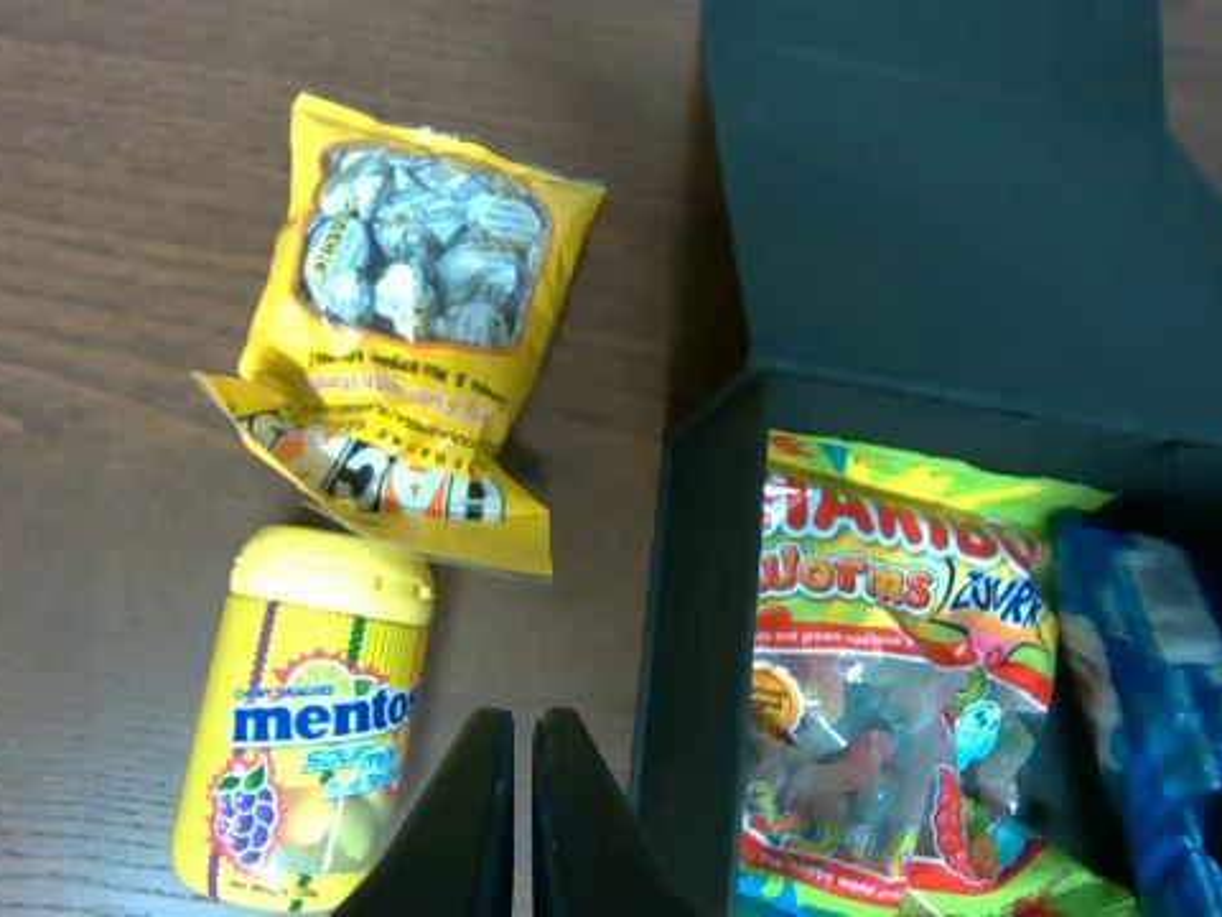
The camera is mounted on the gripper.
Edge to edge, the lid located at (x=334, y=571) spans 2 cm.
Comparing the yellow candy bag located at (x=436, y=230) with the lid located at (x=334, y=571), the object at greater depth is the yellow candy bag.
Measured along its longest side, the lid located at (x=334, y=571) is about 5 cm.
